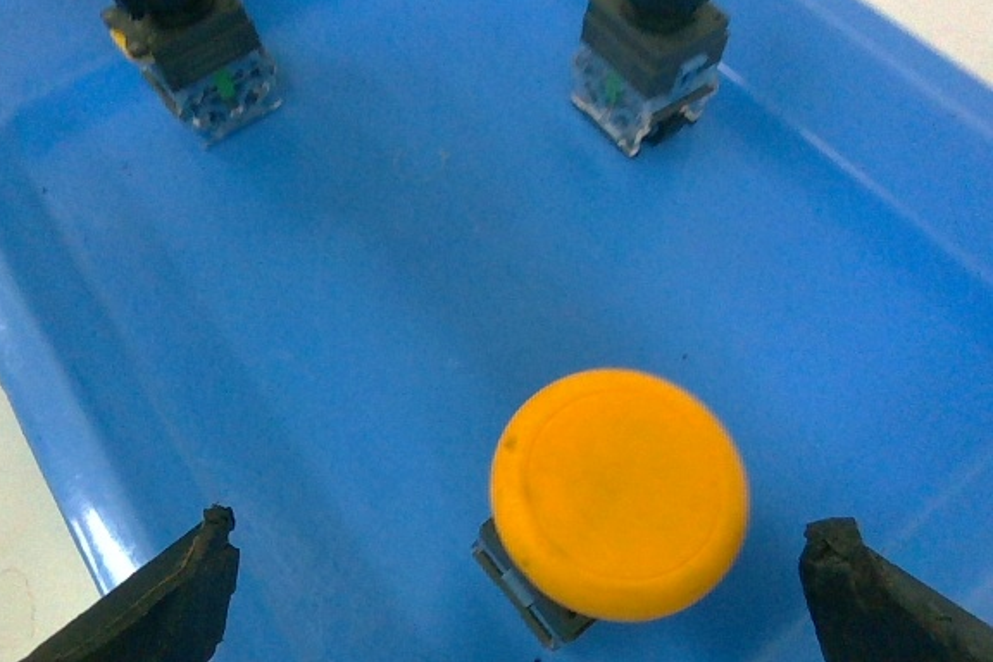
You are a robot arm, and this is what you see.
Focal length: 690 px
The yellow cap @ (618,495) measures 0.038 meters across.
